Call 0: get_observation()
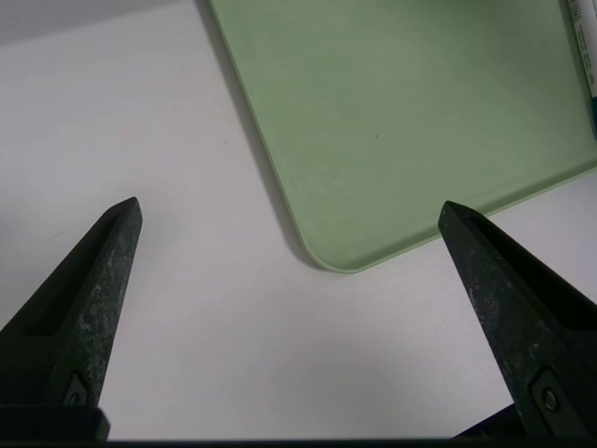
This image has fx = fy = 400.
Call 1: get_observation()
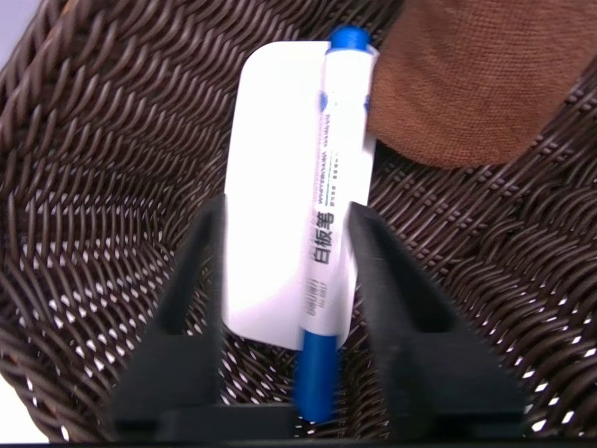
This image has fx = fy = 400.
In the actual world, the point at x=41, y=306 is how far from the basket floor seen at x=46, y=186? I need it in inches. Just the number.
2.0
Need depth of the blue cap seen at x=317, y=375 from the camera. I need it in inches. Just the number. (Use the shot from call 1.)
6.6
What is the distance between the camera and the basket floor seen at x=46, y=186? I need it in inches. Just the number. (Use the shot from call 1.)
6.2
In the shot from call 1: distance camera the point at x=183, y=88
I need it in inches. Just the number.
6.6
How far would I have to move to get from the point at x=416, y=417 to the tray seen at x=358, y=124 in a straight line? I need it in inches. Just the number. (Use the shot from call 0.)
8.5
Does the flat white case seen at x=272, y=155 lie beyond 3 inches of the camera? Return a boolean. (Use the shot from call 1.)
true
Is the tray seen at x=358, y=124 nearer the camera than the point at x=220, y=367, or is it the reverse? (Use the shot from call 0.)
point at x=220, y=367
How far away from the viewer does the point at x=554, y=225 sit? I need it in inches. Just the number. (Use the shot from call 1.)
6.1
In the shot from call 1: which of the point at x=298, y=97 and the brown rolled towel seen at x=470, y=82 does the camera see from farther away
point at x=298, y=97
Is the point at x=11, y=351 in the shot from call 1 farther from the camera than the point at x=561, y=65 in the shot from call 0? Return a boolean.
false
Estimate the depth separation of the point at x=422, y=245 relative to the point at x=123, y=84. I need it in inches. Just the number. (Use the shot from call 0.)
1.6
